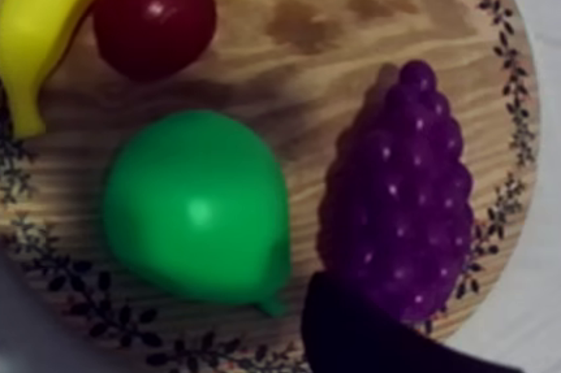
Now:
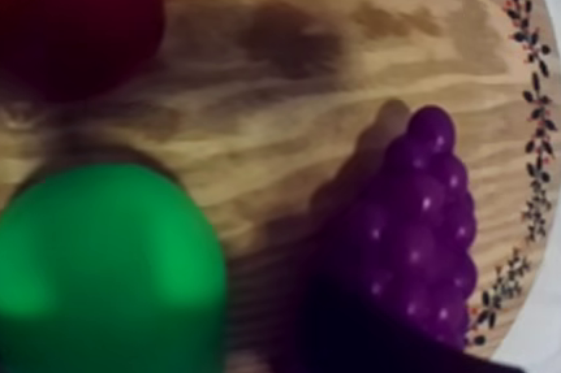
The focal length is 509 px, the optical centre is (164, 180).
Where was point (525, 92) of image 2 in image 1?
[495, 48]
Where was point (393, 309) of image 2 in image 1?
[409, 202]
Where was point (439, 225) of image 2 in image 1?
[432, 139]
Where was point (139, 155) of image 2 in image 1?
hidden
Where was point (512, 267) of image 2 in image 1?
[509, 187]
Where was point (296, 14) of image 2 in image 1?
[305, 8]
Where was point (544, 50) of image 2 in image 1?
[507, 13]
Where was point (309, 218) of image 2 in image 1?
[337, 157]
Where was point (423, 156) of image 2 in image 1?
[413, 94]
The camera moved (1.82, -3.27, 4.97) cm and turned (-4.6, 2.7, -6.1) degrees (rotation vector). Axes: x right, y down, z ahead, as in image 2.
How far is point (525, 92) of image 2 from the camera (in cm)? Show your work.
Match in image 1: (495, 48)
Lens distortion: too large to triangulate
Depth by eye ≈ 17.9 cm
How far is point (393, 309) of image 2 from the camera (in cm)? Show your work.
Match in image 1: (409, 202)
Lens distortion: too large to triangulate
Depth by eye ≈ 12.7 cm
